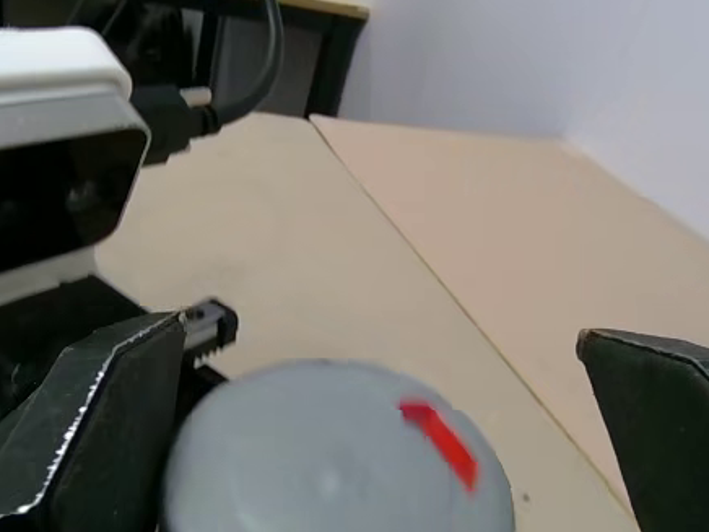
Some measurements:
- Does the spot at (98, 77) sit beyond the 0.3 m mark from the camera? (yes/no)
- no
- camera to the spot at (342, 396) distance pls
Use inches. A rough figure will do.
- about 3 in
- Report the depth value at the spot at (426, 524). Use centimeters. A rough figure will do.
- about 8 cm
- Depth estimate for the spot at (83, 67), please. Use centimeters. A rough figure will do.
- about 13 cm
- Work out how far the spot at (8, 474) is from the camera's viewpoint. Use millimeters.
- about 58 mm
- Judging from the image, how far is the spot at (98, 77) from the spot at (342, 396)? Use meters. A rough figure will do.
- about 0.09 m
